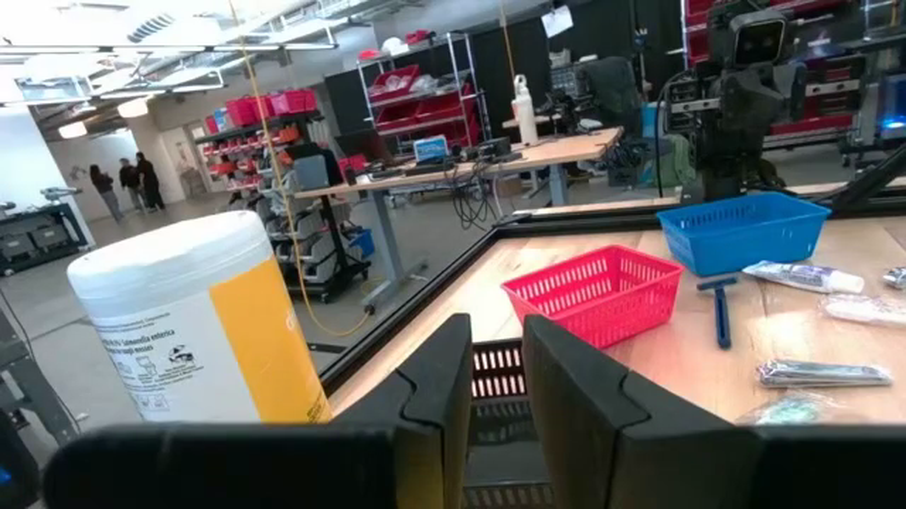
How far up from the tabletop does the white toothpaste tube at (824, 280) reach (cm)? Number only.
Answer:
1.9
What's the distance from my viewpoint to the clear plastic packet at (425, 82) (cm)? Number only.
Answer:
440.8
